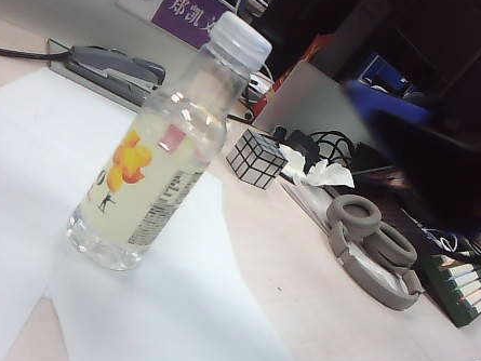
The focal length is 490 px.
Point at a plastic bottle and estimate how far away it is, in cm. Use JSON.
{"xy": [170, 143], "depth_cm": 31.9}
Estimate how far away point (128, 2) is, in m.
0.688
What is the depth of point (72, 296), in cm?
33.4
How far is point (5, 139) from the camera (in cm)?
42.6
